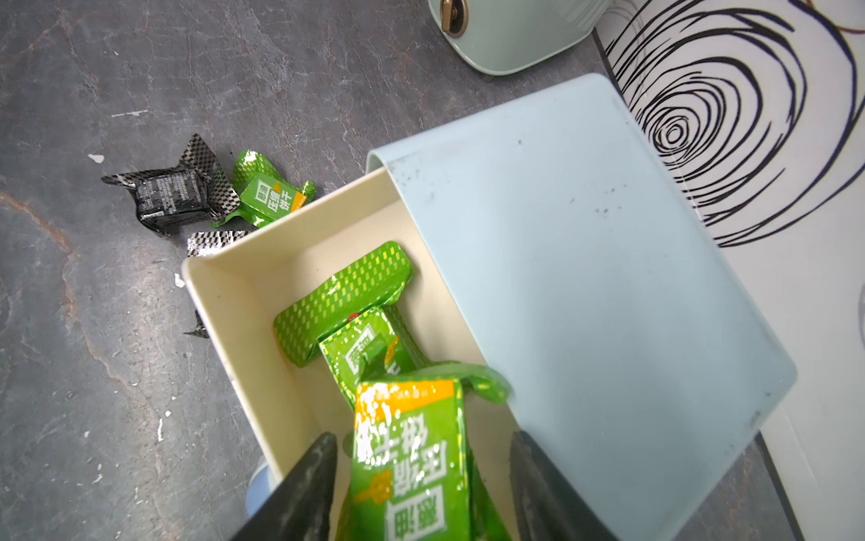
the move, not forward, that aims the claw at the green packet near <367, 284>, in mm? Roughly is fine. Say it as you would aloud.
twenty-seven millimetres left, then nineteen millimetres up
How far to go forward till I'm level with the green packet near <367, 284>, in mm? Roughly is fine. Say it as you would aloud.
sixty millimetres
